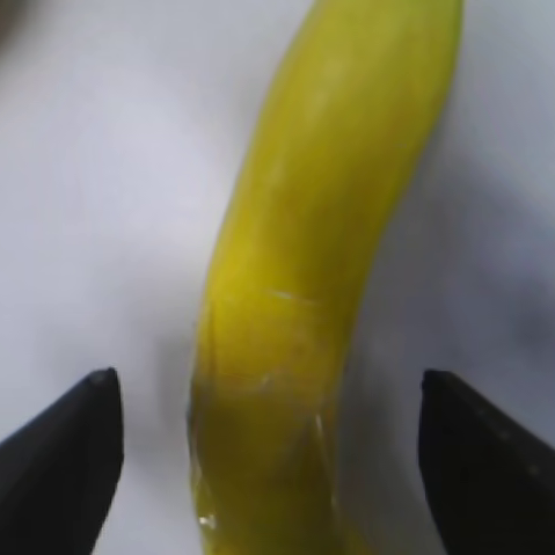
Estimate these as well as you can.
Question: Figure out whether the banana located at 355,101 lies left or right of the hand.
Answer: right

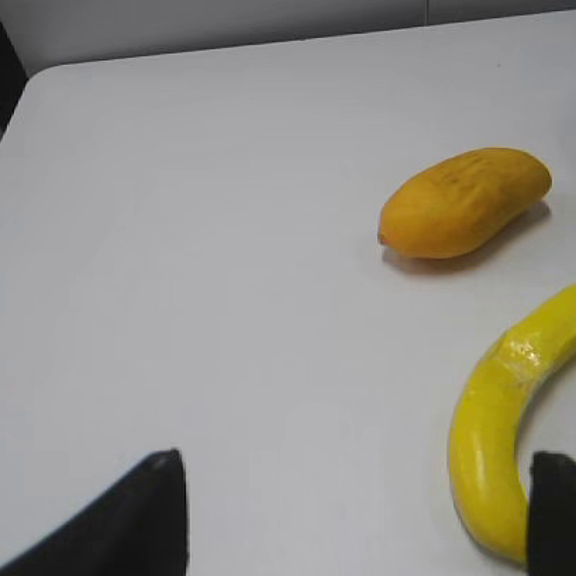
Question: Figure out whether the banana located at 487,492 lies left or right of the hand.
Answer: right

